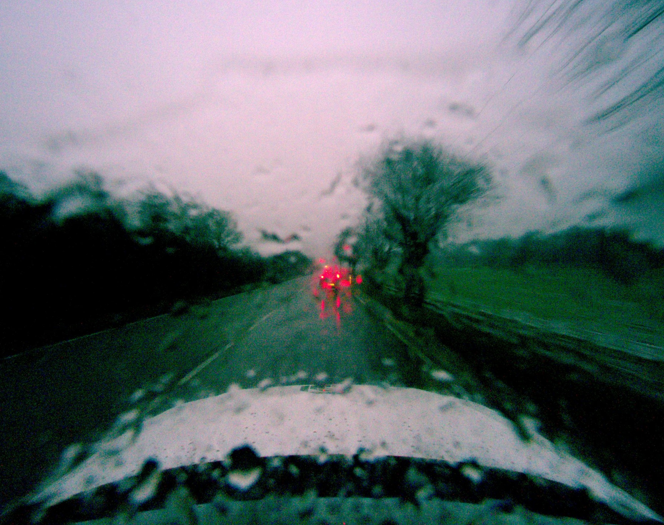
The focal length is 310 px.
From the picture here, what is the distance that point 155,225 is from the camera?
20466mm

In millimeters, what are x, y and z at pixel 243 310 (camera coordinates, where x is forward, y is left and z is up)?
(11843, 3478, -1865)

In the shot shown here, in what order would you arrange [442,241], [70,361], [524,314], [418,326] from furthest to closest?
1. [524,314]
2. [442,241]
3. [418,326]
4. [70,361]

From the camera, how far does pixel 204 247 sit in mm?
31228

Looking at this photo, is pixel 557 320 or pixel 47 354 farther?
pixel 557 320

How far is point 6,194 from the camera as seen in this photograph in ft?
35.9

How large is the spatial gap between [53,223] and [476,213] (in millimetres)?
22810

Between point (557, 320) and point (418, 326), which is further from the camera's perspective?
point (557, 320)

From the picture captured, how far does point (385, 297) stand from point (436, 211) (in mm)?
6463

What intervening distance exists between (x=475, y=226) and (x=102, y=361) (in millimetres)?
20607

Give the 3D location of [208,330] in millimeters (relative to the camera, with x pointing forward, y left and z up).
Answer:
(7811, 3225, -1752)

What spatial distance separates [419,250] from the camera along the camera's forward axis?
805 inches

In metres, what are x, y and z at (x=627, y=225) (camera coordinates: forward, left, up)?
(4.75, -4.42, 0.55)

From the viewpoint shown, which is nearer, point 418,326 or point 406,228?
point 418,326

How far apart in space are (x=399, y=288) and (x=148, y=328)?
18226mm

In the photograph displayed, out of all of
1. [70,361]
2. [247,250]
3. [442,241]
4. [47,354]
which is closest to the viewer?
[70,361]

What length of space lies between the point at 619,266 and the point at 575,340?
12.1m

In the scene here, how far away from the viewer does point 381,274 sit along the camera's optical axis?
3586 cm

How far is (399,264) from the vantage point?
918 inches

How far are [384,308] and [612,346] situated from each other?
32.3ft

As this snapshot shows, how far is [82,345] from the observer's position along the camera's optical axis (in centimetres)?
635

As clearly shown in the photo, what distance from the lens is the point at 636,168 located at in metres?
6.01

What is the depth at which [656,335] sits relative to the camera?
15.9 meters
